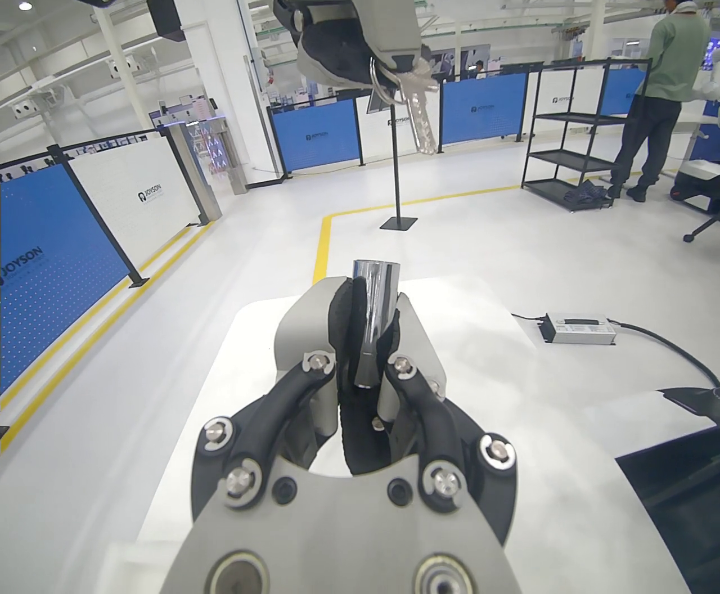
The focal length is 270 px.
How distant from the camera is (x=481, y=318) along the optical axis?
52.1cm

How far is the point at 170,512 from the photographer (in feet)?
1.082

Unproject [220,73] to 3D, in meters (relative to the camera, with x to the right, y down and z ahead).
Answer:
(-1.920, -3.522, 3.939)

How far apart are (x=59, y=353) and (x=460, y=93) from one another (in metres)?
6.166

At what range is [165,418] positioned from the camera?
3.913 ft

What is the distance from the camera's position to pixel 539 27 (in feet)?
14.092

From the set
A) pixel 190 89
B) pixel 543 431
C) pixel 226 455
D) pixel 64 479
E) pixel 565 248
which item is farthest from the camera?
pixel 190 89

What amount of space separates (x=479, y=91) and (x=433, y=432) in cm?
607.0

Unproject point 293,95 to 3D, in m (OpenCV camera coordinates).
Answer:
(-0.852, -3.431, 4.346)

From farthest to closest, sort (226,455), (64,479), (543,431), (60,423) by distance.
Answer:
1. (60,423)
2. (64,479)
3. (543,431)
4. (226,455)

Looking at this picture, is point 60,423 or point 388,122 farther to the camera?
point 388,122

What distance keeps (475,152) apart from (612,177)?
104.60 inches

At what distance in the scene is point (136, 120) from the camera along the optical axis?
4.400 meters

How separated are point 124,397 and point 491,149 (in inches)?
225.12

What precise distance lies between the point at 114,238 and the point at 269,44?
4.238 m

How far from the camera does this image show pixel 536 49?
14.674 feet

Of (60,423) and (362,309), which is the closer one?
(362,309)

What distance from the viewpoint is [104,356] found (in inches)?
64.79

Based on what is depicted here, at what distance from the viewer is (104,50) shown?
3.861 metres

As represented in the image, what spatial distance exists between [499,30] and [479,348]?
6.731 m

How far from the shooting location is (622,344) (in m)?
1.098

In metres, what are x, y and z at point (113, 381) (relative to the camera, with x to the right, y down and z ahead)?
(-1.304, 0.449, 1.450)
